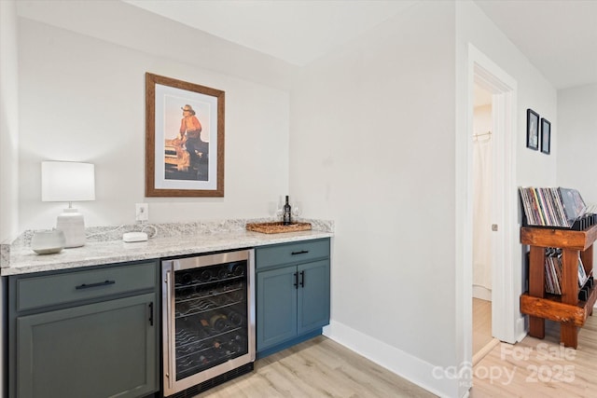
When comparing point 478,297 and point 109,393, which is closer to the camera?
point 109,393

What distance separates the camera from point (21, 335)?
137 centimetres

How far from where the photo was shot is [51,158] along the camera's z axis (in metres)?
1.94

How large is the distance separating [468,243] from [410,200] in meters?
0.44

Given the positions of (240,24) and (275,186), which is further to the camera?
(275,186)

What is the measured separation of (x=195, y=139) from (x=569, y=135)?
416 cm

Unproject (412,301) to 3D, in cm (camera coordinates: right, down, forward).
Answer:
(77, 70, 205)

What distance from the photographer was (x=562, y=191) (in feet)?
9.31

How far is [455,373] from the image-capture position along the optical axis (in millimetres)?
1817

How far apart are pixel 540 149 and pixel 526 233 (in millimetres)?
1038

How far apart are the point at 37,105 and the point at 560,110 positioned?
5074mm

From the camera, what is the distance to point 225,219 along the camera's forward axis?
2.74 m

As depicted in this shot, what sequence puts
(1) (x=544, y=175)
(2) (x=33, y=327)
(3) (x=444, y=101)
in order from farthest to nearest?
(1) (x=544, y=175)
(3) (x=444, y=101)
(2) (x=33, y=327)

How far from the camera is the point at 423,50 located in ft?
6.57

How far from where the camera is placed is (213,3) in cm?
192

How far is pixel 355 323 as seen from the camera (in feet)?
7.99

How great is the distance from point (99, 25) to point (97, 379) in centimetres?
211

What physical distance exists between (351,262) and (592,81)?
136 inches

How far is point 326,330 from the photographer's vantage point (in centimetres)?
268

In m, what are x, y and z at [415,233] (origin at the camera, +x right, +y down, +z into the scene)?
(0.79, 0.23, 2.04)

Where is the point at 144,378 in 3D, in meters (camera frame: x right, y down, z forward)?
(-0.87, 1.01, 1.70)

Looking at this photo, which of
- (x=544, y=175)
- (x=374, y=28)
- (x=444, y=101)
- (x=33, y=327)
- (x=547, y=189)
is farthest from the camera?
(x=544, y=175)
